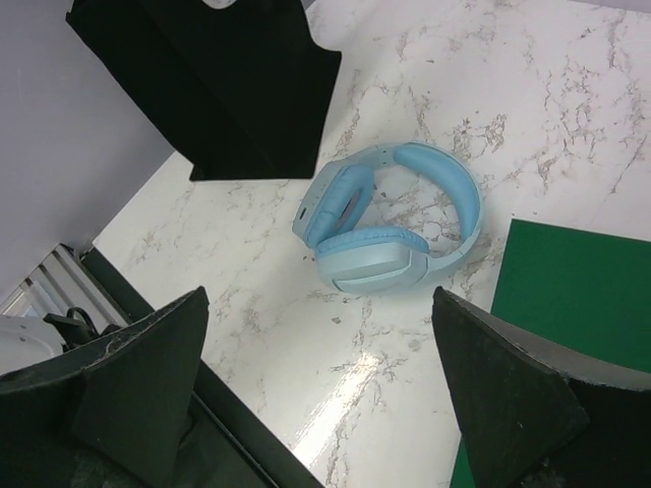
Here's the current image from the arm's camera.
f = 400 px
> depth of the tabletop at column 254, row 264
(in millimeters) Roughly is fine. Leave out the unit.
530
> Is the point at column 94, row 201 more distant from the camera than 2000 mm? Write 1 for yes and 0 for no.
0
> What is the distance between the camera and the point at column 236, row 412 in millimeters? Roughly is fine. Leave out the unit.
458
> The point at column 391, row 407 or the point at column 611, row 339, farther from camera?
point at column 391, row 407
